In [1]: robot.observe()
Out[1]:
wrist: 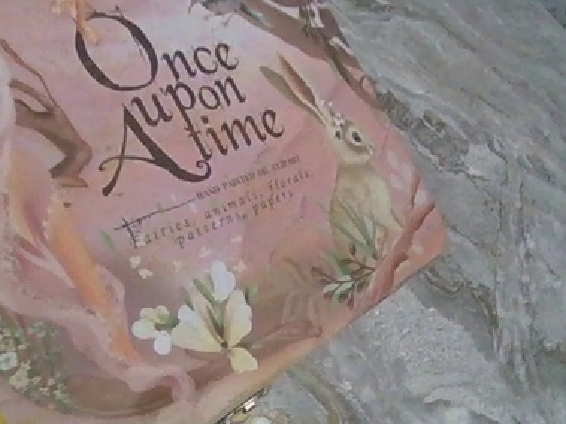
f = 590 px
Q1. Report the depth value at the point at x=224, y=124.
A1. 19.2 centimetres.

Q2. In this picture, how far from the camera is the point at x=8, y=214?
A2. 14.2 centimetres.

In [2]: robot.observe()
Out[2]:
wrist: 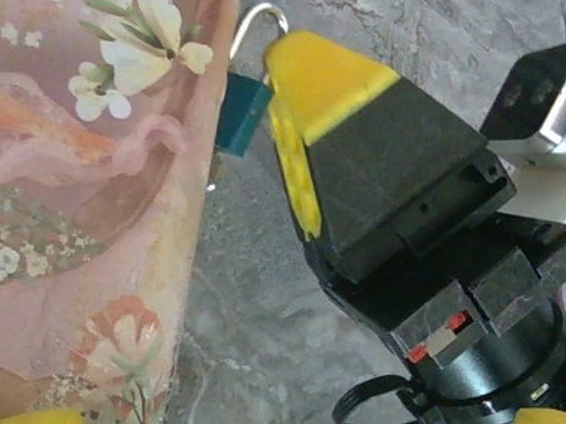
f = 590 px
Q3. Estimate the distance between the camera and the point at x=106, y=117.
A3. 11.0 centimetres.

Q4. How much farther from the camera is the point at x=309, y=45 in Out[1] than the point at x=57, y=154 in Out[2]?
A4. 12.9 centimetres.

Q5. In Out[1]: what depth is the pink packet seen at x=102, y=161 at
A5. 16.2 centimetres.

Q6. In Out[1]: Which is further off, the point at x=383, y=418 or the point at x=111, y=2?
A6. The point at x=383, y=418.

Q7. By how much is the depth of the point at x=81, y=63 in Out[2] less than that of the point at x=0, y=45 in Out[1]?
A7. 4.9 centimetres.

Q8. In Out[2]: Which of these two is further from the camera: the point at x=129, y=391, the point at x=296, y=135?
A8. The point at x=296, y=135.

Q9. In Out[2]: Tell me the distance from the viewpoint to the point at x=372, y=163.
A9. 15.7 centimetres.

